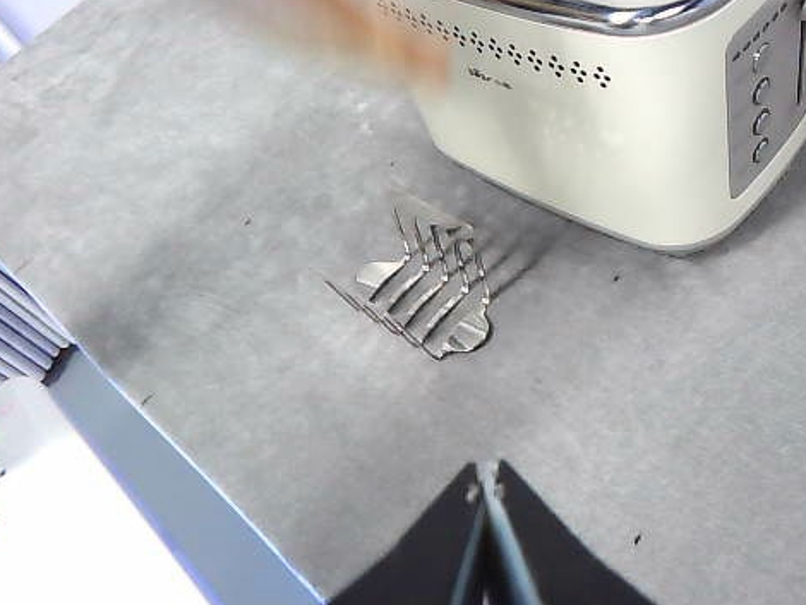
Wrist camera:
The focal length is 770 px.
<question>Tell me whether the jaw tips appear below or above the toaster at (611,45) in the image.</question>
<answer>Below.</answer>
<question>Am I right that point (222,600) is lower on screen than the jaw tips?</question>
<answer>Yes.</answer>
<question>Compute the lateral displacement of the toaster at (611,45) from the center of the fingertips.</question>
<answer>Right by 6 cm.</answer>
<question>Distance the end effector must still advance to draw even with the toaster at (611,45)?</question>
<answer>26 cm.</answer>
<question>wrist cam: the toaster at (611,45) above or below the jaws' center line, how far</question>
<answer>Up by 7 cm.</answer>
